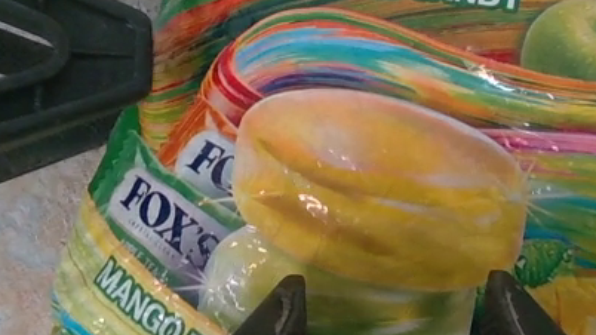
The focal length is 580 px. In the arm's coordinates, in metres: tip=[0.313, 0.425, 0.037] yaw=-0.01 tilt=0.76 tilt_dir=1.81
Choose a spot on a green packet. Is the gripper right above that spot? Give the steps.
Green packet: at (497, 34)
Spot straight below the gripper: (396, 306)
Offset right in the image ~ 0.020 m
Offset up in the image ~ 0.044 m
Image right, in the arm's axes = (cos(yaw), sin(yaw)) = (cos(-0.01), sin(-0.01)) = (1.000, -0.010)
Image up, in the arm's axes = (-sin(yaw), cos(yaw)) = (0.010, 1.000)
Move = offset right * image right + offset up * image up = 0.020 * (1.000, -0.010) + 0.044 * (0.010, 1.000) = (0.020, 0.044) m
New position = tip + move = (0.313, 0.425) + (0.020, 0.044) = (0.333, 0.469) m
Distance to move = sqrt(0.020**2 + 0.044**2) = 0.048 m
Lined up (within 0.02 m)? 0.048 >= 0.02, so no
